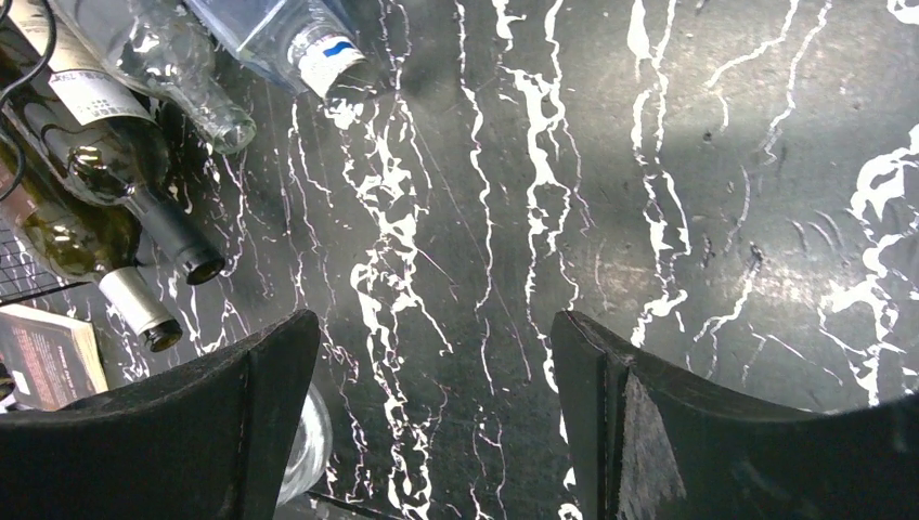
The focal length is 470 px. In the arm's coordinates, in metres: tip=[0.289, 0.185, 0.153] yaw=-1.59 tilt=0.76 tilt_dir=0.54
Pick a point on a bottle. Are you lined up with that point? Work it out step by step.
Bottle: pixel (75, 113)
Spot straight below the gripper: (552, 242)
Gap right in the picture ≈ -0.299 m
Gap up in the picture ≈ 0.076 m
Picture right, in the arm's axes = (cos(yaw), sin(yaw)) = (cos(-1.59), sin(-1.59)) = (-0.019, -1.000)
Picture up, in the arm's axes = (-sin(yaw), cos(yaw)) = (1.000, -0.019)
Move = gap right · picture right + gap up · picture up = -0.299 · (-0.019, -1.000) + 0.076 · (1.000, -0.019) = (0.082, 0.298) m
Goal = tip + move = (0.289, 0.185) + (0.082, 0.298) = (0.371, 0.483) m
Distance to move = √(0.082² + 0.298²) = 0.309 m
Lined up (within 0.02 m)? 0.309 ≥ 0.02, so no
